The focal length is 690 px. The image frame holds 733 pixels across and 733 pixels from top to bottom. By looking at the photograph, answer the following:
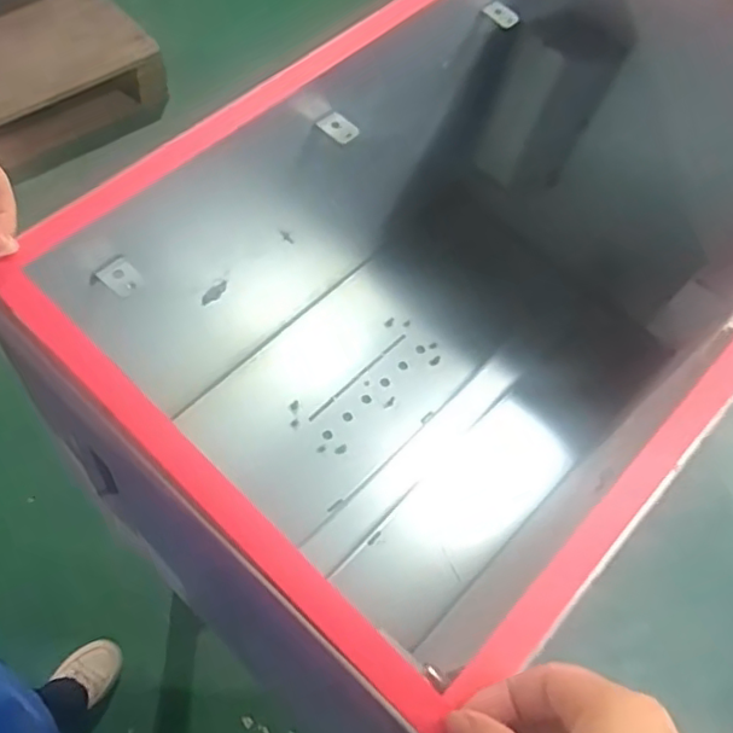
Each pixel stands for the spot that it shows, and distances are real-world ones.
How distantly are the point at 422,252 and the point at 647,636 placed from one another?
44.7 centimetres

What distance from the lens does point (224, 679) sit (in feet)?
3.789

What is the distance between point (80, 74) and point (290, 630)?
1.410 metres

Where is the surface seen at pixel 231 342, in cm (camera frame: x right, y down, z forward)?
(-12.5, -2.1, 61.9)

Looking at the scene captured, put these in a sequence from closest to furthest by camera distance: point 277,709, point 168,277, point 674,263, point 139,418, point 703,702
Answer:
point 139,418 → point 168,277 → point 703,702 → point 674,263 → point 277,709

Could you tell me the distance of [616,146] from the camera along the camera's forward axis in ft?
2.265

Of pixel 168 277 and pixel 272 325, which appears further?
pixel 272 325

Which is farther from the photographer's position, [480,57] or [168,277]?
[480,57]

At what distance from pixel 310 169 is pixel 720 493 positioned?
50.5 centimetres

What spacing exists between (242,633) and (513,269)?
79.8 centimetres

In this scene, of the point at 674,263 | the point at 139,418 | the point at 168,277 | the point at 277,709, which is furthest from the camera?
the point at 277,709

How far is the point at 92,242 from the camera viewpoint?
388 millimetres

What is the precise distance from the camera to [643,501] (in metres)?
0.319

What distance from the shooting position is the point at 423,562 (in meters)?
0.604

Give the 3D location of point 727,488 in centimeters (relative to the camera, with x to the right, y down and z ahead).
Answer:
(34.5, 12.2, 71.6)

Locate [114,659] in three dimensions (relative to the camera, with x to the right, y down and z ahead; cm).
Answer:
(-43.5, 50.3, 110.9)

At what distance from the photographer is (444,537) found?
0.618m

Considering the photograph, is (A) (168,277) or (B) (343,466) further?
(B) (343,466)

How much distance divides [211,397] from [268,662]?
718 mm

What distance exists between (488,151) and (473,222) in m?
0.110

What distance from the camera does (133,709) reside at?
1.123 metres

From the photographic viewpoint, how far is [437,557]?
0.609 m

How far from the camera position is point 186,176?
41.7cm
